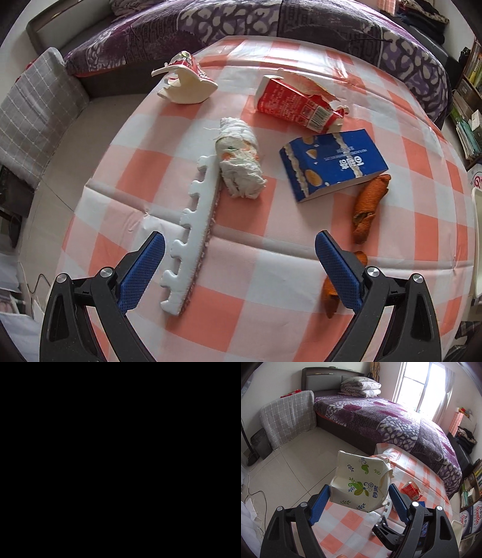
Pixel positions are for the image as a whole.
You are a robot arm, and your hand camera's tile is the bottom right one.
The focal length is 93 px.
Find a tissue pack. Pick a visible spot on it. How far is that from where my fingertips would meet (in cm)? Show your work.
Where the fingertips would meet: at (359, 486), depth ≈ 13.1 cm
Tissue pack: at (361, 482), depth ≈ 12.2 cm
Ahead = object depth − fingertip depth = 12.2 − 13.1 = -0.9 cm
Right of the fingertips ≈ 0.3 cm
Down from the fingertips ≈ -0.7 cm
Distance = √(ahead² + right² + down²) = √((-0.9)² + 0.3² + (-0.7)²) = 1.2 cm
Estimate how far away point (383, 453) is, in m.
0.500
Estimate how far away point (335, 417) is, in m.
0.796
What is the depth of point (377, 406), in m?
0.980
